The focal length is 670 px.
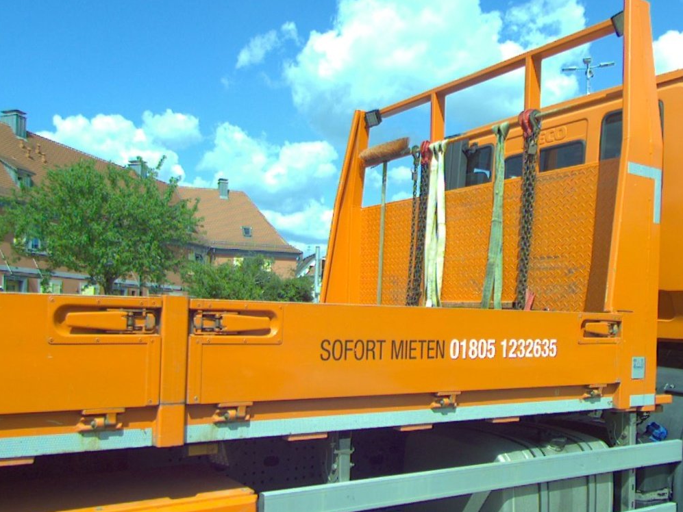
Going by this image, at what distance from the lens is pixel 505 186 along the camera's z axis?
4083 millimetres

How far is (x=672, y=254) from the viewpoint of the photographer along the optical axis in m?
3.84

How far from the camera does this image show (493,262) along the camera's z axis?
4116mm

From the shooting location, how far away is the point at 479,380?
2587mm

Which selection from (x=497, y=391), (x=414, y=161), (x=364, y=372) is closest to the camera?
(x=364, y=372)

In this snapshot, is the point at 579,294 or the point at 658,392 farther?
the point at 579,294

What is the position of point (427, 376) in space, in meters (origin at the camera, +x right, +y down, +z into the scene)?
(0.31, 0.42, 2.44)

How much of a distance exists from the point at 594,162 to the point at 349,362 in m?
2.02

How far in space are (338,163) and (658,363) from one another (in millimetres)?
2586

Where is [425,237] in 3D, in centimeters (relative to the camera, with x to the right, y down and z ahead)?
(56, -11, 458)

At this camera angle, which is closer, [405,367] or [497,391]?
[405,367]

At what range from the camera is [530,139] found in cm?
398

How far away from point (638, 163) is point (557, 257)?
0.62 m

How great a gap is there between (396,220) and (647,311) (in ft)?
5.68

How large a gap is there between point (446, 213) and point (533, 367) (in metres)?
1.85

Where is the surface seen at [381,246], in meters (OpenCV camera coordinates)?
(0.30, -0.06, 5.08)

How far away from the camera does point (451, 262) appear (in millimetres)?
4442

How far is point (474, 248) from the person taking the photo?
169 inches

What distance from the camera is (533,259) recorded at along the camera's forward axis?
387cm

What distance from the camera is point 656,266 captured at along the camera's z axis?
3.89 m

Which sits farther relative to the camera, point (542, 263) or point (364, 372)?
point (542, 263)

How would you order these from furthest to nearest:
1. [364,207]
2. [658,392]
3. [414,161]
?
1. [364,207]
2. [414,161]
3. [658,392]

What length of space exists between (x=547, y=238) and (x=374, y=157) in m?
1.80
